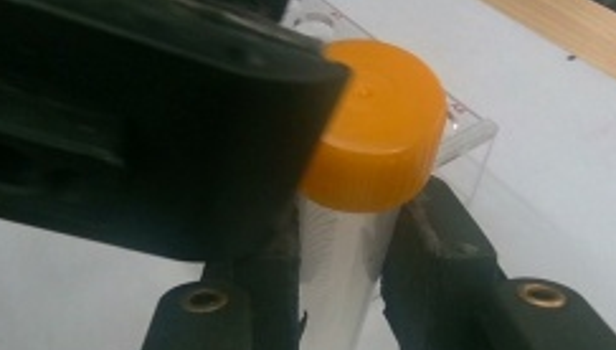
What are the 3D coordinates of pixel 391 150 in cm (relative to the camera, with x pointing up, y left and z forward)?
(0.3, -1.0, 7.0)

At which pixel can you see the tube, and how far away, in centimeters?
[335, 285], 9.5 centimeters

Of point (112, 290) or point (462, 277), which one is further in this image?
point (112, 290)

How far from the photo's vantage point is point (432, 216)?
8.4cm

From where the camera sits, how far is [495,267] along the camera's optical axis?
76 millimetres

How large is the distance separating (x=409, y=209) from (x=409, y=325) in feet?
0.060

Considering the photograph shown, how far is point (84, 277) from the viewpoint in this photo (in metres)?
0.231

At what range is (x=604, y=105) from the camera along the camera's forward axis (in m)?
0.314

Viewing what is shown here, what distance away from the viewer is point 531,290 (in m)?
0.074

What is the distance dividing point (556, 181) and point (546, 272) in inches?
2.26

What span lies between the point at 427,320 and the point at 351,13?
1.055ft

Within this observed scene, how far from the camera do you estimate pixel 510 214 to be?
259 millimetres

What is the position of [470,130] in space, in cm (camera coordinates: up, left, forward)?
(1.5, -5.5, 19.1)

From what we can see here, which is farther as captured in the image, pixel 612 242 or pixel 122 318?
pixel 612 242

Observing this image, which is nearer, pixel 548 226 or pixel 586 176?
pixel 548 226

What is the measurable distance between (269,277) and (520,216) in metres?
0.211

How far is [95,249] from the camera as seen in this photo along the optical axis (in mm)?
241

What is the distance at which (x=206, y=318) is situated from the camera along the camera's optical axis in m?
0.068
